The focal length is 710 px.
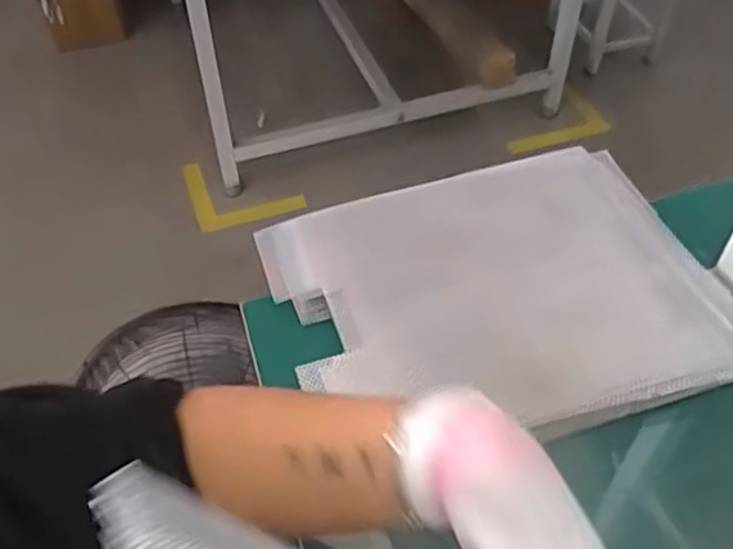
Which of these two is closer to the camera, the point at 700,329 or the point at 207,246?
the point at 700,329

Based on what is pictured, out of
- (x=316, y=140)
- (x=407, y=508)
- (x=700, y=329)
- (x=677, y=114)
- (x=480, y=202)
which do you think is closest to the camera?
(x=407, y=508)

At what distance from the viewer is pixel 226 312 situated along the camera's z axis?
1.040 m

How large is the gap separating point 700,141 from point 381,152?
3.011 feet

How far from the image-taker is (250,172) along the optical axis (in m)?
1.850

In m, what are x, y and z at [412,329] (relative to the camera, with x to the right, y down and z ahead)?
(0.039, 0.046, 0.604)

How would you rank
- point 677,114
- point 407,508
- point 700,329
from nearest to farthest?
point 407,508 → point 700,329 → point 677,114

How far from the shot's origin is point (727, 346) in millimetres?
579

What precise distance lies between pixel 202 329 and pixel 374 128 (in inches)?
37.48

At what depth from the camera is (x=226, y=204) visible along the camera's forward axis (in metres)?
1.915

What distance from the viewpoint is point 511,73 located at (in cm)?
184.8

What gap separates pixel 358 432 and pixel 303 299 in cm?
28.3

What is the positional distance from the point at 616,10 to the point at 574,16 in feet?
0.900

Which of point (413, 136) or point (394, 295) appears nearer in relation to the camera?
point (394, 295)

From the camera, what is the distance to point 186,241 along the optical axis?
1.915m

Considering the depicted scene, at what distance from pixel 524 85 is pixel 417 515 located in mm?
1683

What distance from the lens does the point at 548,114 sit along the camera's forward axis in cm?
194.8

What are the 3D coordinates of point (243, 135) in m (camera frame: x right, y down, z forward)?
(-0.366, -0.413, 2.102)

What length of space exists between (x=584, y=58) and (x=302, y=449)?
76.61 inches

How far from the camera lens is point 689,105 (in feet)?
6.633

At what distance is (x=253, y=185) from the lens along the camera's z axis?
1.890 meters

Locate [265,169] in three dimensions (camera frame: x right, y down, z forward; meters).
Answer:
(-0.265, -0.273, 1.853)

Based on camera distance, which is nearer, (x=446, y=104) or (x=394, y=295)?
(x=394, y=295)
